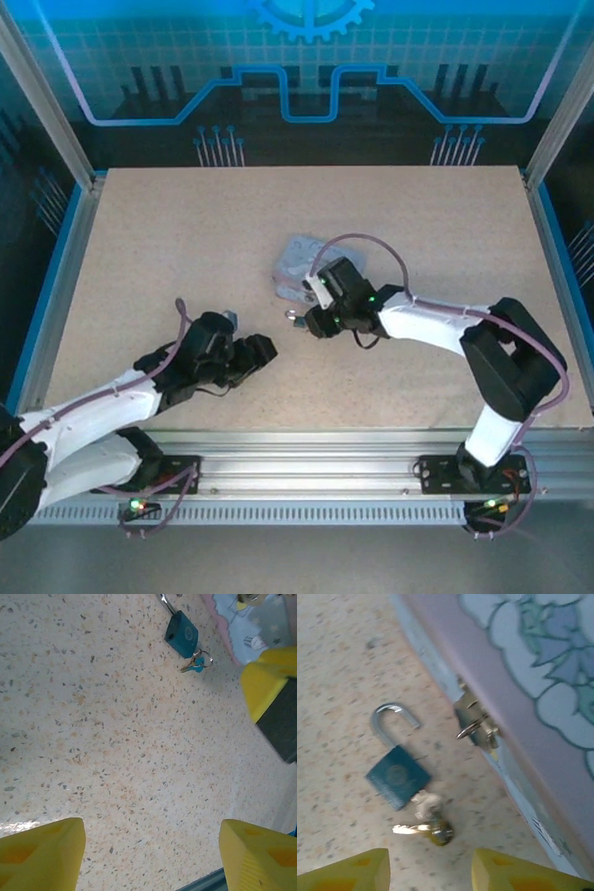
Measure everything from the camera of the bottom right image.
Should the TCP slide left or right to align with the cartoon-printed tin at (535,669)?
right

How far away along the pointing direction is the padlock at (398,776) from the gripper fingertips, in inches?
approx. 1.9 in

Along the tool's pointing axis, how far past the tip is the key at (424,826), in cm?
approx. 4.0 cm

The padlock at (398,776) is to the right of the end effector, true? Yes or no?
no

